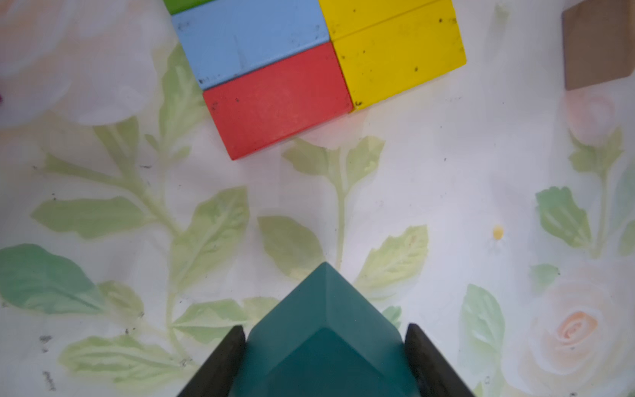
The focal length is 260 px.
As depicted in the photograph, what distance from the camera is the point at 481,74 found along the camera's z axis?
0.452 feet

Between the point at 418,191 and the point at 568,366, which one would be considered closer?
the point at 418,191

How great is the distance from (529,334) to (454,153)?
5.10 inches

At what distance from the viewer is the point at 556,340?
17.0 cm

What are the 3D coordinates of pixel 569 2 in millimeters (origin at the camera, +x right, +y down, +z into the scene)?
(143, -104, 138)

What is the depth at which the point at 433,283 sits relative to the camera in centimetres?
15.3

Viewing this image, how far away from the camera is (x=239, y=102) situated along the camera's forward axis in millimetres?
113

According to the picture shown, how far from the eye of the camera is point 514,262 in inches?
6.20

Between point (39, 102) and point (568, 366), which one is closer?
point (39, 102)

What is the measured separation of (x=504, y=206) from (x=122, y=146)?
0.686 ft

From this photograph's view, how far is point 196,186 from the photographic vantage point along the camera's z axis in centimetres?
13.1

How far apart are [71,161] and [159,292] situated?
71 millimetres

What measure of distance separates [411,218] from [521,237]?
0.246 ft

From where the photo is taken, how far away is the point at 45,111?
11.9 cm

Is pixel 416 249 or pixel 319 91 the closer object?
pixel 319 91

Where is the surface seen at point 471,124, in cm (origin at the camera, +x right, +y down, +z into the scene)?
(8.8, -4.0, 14.1)

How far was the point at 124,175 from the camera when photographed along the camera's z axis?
126 mm
